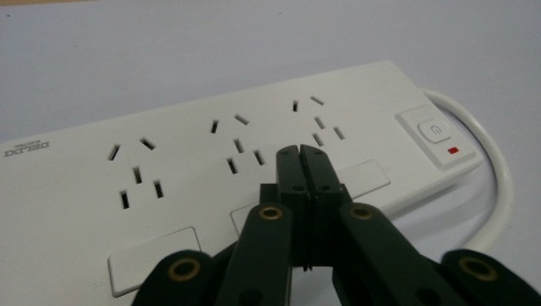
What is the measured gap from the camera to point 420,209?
0.492ft

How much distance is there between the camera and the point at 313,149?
0.098 m

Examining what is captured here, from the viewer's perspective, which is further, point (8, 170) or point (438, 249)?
point (438, 249)

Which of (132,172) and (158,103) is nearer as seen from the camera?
(132,172)

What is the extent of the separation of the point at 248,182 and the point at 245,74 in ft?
0.330

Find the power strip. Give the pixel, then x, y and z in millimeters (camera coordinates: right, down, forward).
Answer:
(211, 172), at (-25, 8, 117)

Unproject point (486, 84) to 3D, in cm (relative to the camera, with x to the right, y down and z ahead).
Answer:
(17.7, -5.6, 22.5)

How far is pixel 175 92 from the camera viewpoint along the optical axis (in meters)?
0.173

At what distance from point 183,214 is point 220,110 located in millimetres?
56

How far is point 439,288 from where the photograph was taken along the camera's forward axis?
48mm

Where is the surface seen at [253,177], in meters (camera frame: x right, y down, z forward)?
(-0.008, 0.011, 0.119)

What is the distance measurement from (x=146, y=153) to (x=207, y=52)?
10.8 cm

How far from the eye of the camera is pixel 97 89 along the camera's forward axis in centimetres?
16.6

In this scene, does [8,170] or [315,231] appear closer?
[315,231]

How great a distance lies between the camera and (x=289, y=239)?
0.062 meters

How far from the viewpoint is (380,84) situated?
16.7cm

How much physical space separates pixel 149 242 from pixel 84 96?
0.374ft

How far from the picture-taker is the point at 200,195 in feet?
0.365
